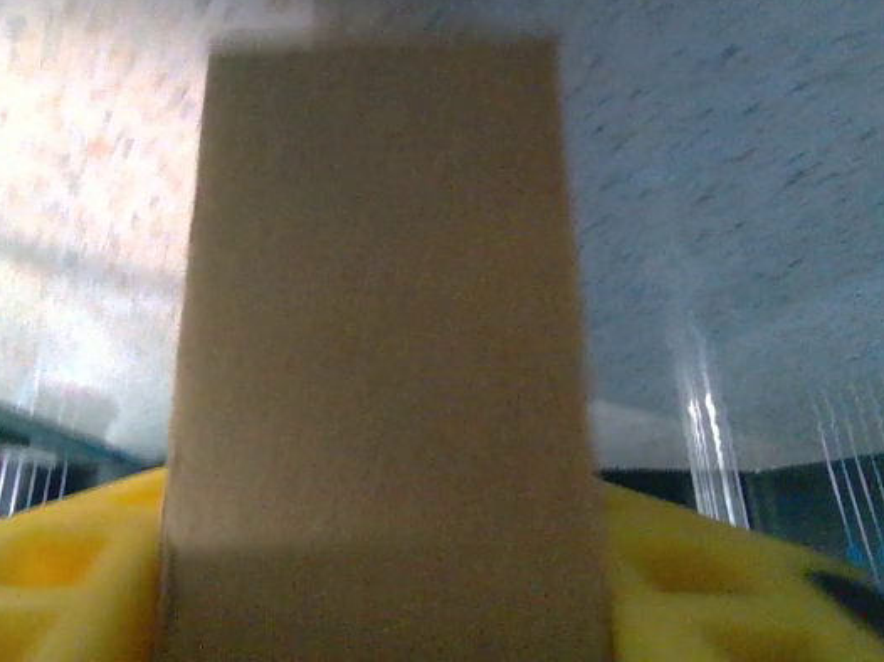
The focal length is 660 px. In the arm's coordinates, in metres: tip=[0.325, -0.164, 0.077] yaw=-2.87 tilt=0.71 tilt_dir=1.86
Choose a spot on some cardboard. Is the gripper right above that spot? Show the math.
Cardboard: pixel (380, 498)
Where the gripper would land: (360, 95)
Gap right in the image: about 0.001 m
Gap up in the image: about 0.034 m, ignoring height (the point only appears below the landing spot because of the viewpoint)
Image right, in the arm's axes = (cos(yaw), sin(yaw)) = (cos(-2.87), sin(-2.87)) = (-0.963, -0.268)
Image up, in the arm's axes = (-sin(yaw), cos(yaw)) = (0.268, -0.963)
Move = gap right * image right + gap up * image up = 0.001 * (-0.963, -0.268) + 0.034 * (0.268, -0.963) = (0.008, -0.033) m
New position = tip + move = (0.325, -0.164) + (0.008, -0.033) = (0.333, -0.197) m
Length of the move = sqrt(0.008^2 + (-0.033)^2) = 0.034 m
Lined up (within 0.02 m)? 0.034 >= 0.02, so no
